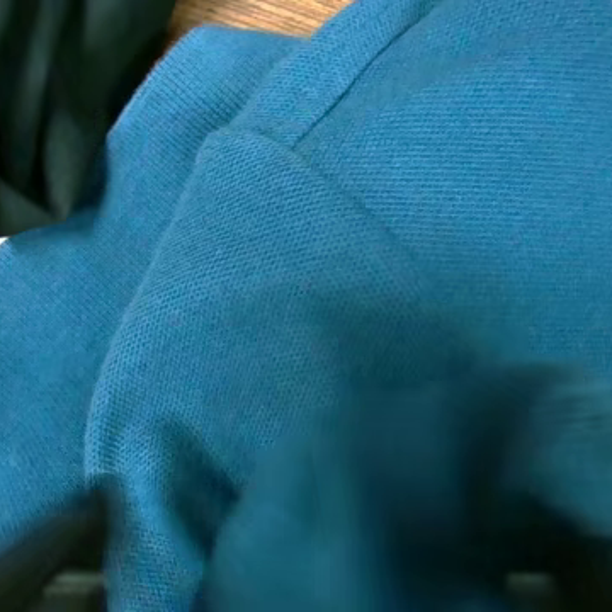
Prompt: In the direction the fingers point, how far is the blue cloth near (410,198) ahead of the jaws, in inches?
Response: Close to 1.7 in.

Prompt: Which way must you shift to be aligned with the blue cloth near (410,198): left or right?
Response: I'd say right.

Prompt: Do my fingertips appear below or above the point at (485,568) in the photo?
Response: The fingertips appear above the point at (485,568) in the photo.

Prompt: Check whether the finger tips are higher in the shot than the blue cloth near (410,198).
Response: No.

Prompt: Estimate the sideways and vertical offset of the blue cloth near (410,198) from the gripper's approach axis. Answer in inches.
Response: It's 0.8 in to the right and 1.7 in up.

